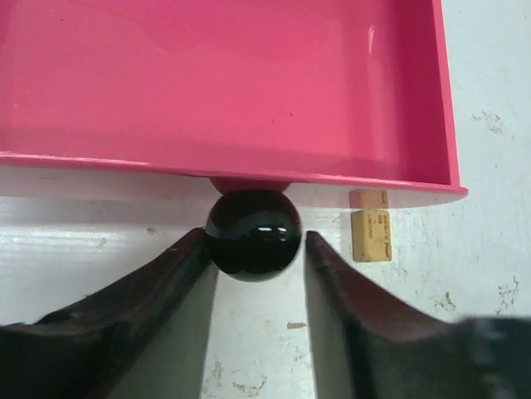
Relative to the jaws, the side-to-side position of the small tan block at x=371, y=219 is 66 mm to the right.
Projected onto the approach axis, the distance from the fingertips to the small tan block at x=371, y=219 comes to 72 mm.
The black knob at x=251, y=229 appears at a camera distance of 130 mm.
